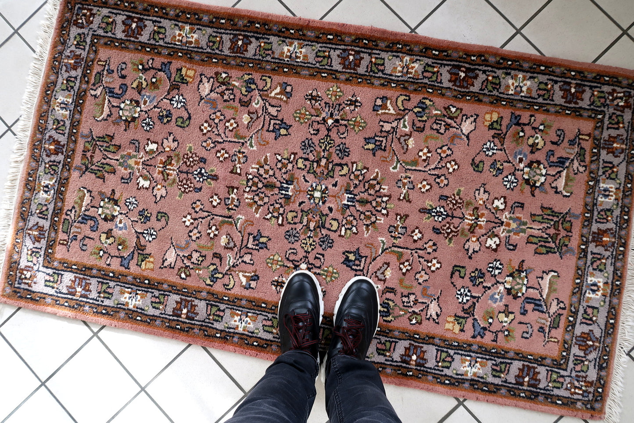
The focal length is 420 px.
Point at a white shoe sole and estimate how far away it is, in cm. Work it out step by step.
Location: (316, 286)
Edges: (286, 280), (323, 305)
Size in pixels = sqrt((323 - 286)^2 + (305 - 280)^2) = 45 px
True size ≈ 10.2 cm
Distance = focal length * true size / size in pixels = 420 * 10.2 / 45 = 95.2 cm
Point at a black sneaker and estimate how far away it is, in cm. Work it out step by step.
Location: (354, 320)
Edges: (327, 373), (365, 277)
Size in pixels = sqrt((365 - 327)^2 + (373 - 277)^2) = 103 px
True size ≈ 22.8 cm
Distance = focal length * true size / size in pixels = 420 * 22.8 / 103 = 93.0 cm
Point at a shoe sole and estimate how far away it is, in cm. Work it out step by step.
Location: (337, 309)
Edges: (320, 377), (366, 278)
Size in pixels = sqrt((366 - 320)^2 + (377 - 278)^2) = 109 px
True size ≈ 25.2 cm
Distance = focal length * true size / size in pixels = 420 * 25.2 / 109 = 97.1 cm
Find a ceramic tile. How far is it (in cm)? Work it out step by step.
Location: (141, 351)
Edges: (99, 336), (170, 360)
Size in pixels = sqrt((170 - 99)^2 + (360 - 336)^2) = 75 px
True size ≈ 17.5 cm
Distance = focal length * true size / size in pixels = 420 * 17.5 / 75 = 98.0 cm
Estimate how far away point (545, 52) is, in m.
0.964
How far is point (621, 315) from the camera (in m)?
0.924
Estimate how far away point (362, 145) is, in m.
0.959
